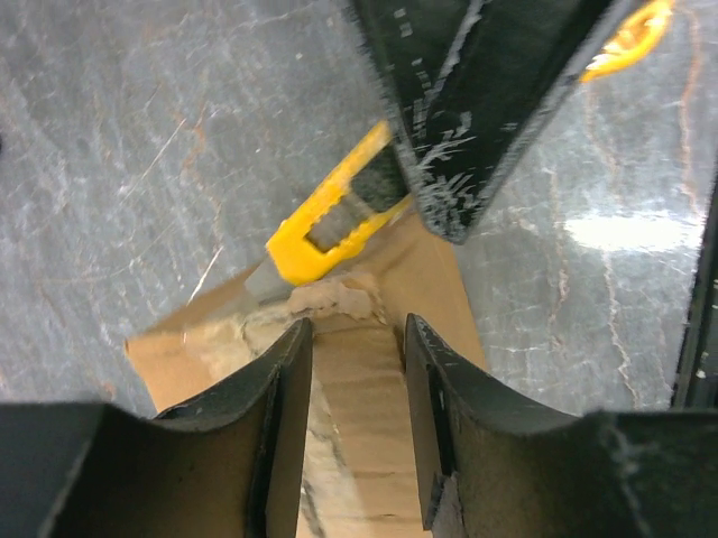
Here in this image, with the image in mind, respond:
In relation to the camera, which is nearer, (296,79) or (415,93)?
(415,93)

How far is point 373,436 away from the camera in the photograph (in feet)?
0.49

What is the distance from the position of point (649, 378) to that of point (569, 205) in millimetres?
113

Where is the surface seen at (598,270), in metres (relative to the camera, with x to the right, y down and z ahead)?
(0.130, 0.000, 0.244)

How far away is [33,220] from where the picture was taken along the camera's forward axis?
36.4 centimetres

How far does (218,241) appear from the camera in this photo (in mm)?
314

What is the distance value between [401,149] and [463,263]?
16.6cm

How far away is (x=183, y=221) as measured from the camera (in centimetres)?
31.8

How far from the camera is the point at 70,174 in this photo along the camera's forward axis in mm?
337

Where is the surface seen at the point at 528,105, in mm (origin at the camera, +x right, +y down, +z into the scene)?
(36, -36, 97)

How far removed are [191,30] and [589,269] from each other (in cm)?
27.9

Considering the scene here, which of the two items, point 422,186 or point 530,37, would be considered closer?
point 530,37

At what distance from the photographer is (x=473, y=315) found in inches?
10.75

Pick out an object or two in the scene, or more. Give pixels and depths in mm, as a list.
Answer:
- yellow knife (327, 224): 139 mm

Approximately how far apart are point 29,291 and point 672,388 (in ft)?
1.65

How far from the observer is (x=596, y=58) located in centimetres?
8.4

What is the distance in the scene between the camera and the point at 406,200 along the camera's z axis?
0.419ft

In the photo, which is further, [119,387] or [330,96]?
[119,387]
